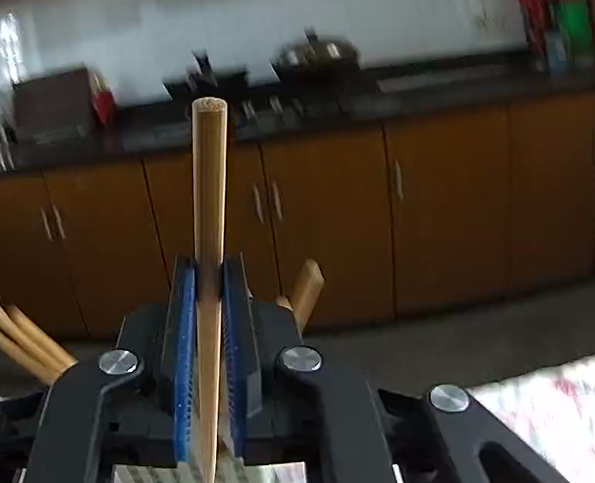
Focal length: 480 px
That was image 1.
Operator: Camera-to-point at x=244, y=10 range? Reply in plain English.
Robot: 176 centimetres or so.
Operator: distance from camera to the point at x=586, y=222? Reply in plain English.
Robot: Looks like 149 centimetres.
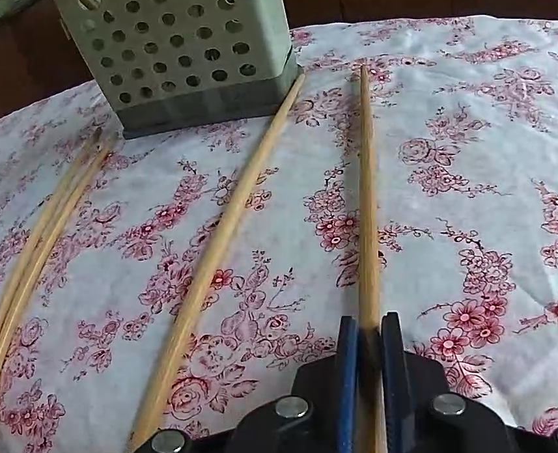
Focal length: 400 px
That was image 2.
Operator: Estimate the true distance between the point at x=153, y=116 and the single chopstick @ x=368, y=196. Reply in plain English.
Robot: Just about 16 centimetres.
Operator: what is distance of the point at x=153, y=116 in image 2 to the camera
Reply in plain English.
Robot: Somewhere near 26 centimetres.
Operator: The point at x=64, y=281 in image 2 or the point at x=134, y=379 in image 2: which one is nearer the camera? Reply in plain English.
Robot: That would be the point at x=134, y=379 in image 2.
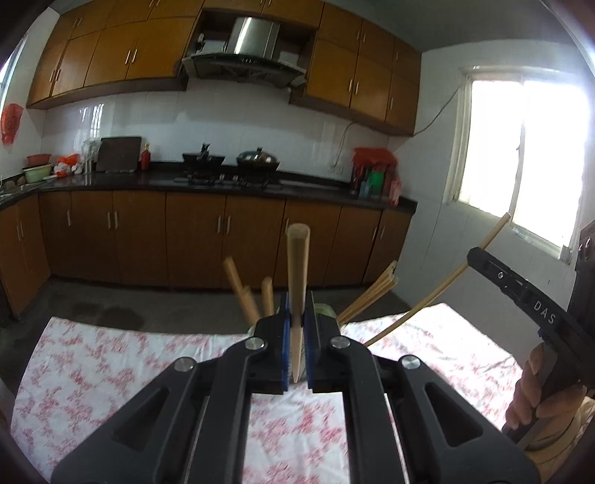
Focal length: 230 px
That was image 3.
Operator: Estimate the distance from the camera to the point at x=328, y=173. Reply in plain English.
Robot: It's roughly 206 centimetres from the lens.
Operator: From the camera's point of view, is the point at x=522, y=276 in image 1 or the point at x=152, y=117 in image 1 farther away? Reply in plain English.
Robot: The point at x=152, y=117 in image 1, I'd say.
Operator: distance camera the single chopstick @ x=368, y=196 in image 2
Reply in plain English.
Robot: About 17 centimetres from the camera.
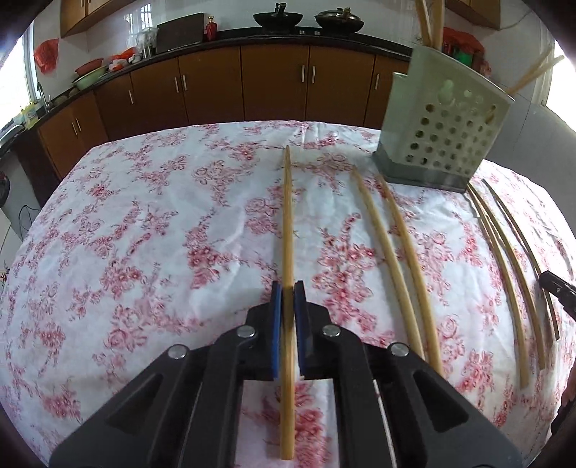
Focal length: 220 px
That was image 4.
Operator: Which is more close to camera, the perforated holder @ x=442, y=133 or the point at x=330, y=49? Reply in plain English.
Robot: Looks like the perforated holder @ x=442, y=133.
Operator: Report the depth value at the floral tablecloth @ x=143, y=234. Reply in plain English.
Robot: It's 15 centimetres away.
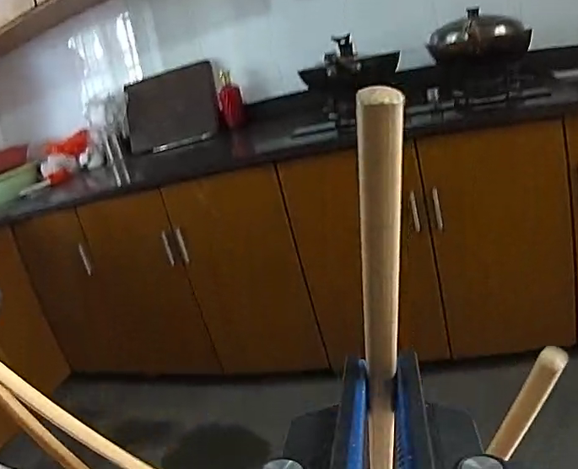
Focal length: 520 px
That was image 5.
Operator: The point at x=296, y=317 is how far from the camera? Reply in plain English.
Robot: Roughly 155 centimetres.
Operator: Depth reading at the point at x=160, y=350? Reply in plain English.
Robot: 178 centimetres.
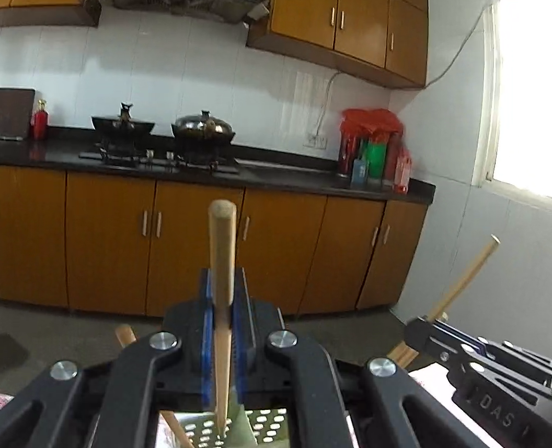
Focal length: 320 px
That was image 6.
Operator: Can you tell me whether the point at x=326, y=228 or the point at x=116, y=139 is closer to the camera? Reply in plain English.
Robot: The point at x=116, y=139 is closest.
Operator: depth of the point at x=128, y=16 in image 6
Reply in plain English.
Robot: The camera is 139 centimetres from the point at x=128, y=16 in image 6.
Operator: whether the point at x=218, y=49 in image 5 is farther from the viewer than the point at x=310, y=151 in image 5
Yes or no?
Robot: yes
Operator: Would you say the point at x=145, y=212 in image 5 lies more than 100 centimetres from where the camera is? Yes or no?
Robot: yes
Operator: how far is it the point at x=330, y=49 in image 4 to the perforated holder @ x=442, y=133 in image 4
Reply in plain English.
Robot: 116 centimetres
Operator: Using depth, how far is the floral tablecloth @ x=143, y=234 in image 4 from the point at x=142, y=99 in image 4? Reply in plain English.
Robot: 149 centimetres
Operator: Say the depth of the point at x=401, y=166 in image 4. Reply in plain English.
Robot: I'd estimate 19 centimetres.
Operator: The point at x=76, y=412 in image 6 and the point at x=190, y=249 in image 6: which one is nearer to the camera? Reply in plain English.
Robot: The point at x=76, y=412 in image 6 is closer to the camera.
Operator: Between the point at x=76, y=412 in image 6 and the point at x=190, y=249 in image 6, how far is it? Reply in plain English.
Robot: It comes to 135 centimetres.
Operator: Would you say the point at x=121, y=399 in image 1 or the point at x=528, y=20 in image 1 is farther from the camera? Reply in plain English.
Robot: It's the point at x=528, y=20 in image 1.
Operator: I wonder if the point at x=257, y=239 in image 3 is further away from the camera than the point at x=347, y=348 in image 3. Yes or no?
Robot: yes
